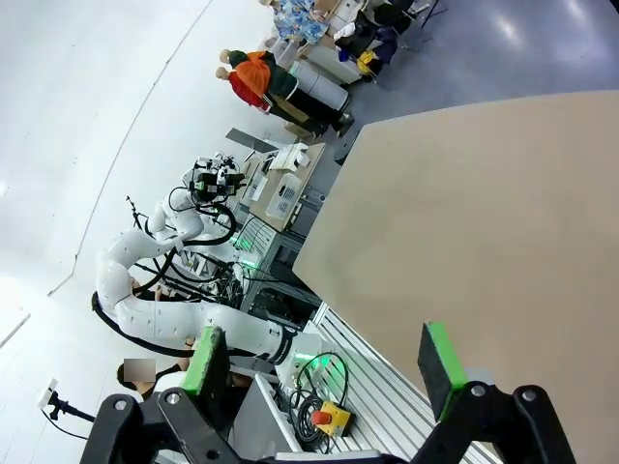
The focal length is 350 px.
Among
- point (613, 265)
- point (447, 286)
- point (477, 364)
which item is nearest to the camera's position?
point (613, 265)

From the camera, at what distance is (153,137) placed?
3.742 metres

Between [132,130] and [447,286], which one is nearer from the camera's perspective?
[447,286]

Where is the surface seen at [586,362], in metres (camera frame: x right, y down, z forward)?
(0.340, 0.154, 0.315)

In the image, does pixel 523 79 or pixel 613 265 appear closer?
pixel 613 265

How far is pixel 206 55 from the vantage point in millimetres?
3673

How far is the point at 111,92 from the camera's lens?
3.411 meters

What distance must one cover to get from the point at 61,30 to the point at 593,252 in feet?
16.368

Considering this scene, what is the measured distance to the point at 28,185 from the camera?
3291mm

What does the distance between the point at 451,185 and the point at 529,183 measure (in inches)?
7.84

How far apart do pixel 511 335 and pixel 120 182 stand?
4.269m

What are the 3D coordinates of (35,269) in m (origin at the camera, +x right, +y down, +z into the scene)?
(-3.387, 0.381, 3.330)

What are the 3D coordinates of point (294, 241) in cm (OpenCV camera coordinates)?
(-10.4, 1.9, 219.0)

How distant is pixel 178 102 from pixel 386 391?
12.981ft

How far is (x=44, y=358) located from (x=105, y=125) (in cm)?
268.4

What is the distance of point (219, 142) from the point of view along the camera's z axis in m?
4.014

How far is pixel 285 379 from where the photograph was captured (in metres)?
1.075

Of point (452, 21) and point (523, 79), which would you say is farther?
point (452, 21)

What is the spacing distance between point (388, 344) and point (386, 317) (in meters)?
0.062

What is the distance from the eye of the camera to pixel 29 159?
126.81 inches

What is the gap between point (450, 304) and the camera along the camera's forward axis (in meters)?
0.569

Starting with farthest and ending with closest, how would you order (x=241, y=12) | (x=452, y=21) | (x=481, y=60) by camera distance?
(x=241, y=12) → (x=452, y=21) → (x=481, y=60)

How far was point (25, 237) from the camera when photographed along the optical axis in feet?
11.204
